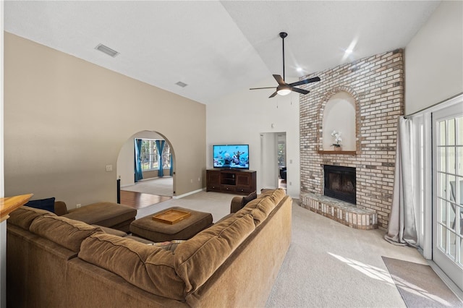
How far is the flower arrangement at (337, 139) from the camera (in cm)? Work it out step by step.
Edge pixels: (335, 130), (337, 147)
True span ≈ 39.3 cm
Apparent span = √((337 - 335)² + (147 - 130)²) = 17 px
Focal length ≈ 200 px
Depth = focal length × true span / apparent span = 200 × 39.3 / 17 = 462.4 cm
